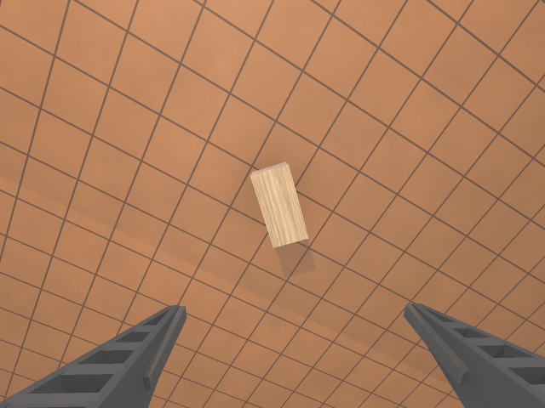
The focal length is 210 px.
Input: How far is the point at x=423, y=147 from the block located at x=279, y=204? I need it in m.
Output: 0.145 metres
Input: Quick one: depth of the block located at x=279, y=204? I need it in m.
Output: 0.179 metres
Input: How far do you reckon the point at x=237, y=228 is from the point at x=298, y=232? I need it in m.
Output: 0.066 metres
Input: Find the real distance, not the image one, between the point at x=113, y=97 and the point at x=48, y=125. I need it in m.
Output: 0.066 metres
Input: How far does the point at x=234, y=201 lie from the point of view of this shot? I need it in m.
Output: 0.209 metres
